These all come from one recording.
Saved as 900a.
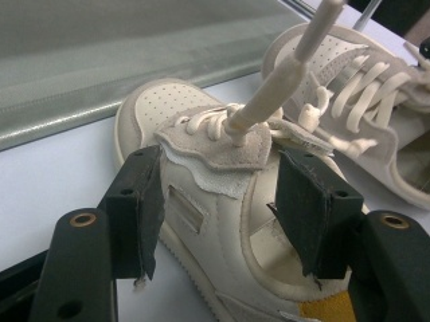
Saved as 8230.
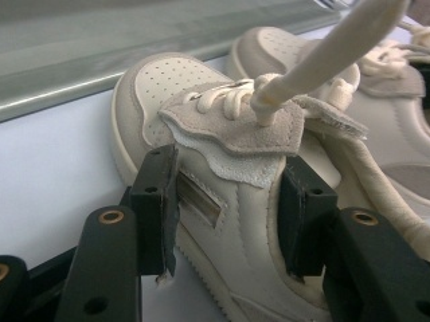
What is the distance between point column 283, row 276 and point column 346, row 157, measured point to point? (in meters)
Roughly 0.047 meters.
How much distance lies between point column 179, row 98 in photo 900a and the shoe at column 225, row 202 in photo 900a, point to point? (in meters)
Roughly 0.078 meters.
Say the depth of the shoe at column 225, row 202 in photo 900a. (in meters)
Roughly 0.110 meters.
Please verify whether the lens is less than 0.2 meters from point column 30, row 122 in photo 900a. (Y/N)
Y.
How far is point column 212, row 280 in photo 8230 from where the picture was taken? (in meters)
Roughly 0.097 meters.
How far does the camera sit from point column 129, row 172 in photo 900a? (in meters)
Roughly 0.084 meters.
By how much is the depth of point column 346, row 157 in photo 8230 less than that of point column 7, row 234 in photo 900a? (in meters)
0.026 meters.
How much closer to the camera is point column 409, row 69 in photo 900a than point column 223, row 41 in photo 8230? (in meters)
0.064 meters.
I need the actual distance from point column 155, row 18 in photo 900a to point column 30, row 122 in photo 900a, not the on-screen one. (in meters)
Roughly 0.167 meters.
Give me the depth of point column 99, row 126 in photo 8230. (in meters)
Roughly 0.155 meters.
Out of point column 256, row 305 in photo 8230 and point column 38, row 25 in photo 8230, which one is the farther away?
Point column 38, row 25 in photo 8230.
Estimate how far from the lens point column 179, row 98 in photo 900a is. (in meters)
Roughly 0.164 meters.
